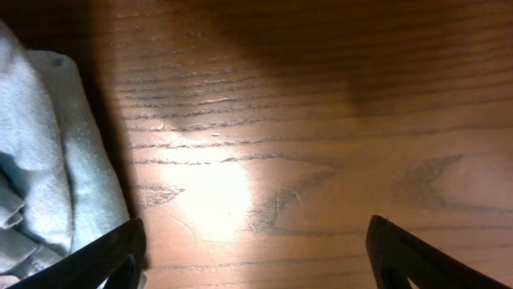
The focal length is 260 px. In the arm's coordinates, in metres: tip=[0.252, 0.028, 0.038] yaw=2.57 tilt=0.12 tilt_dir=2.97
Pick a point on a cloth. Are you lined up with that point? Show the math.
Cloth: at (62, 205)
Where the gripper would land: (244, 171)
Offset right in the picture ~ -0.085 m
Offset up in the picture ~ -0.004 m
Picture right, in the arm's axes = (cos(yaw), sin(yaw)) = (cos(2.57), sin(2.57)) = (-0.841, 0.541)
Picture up, in the arm's axes = (-sin(yaw), cos(yaw)) = (-0.541, -0.841)
Move = offset right * picture right + offset up * picture up = -0.085 * (-0.841, 0.541) + (-0.004) * (-0.541, -0.841) = (0.074, -0.043) m
Target = tip + move = (0.252, 0.028) + (0.074, -0.043) = (0.326, -0.015) m
Length of the move = sqrt(0.074**2 + (-0.043)**2) = 0.086 m
Lined up (within 0.02 m)? 0.086 >= 0.02, so no
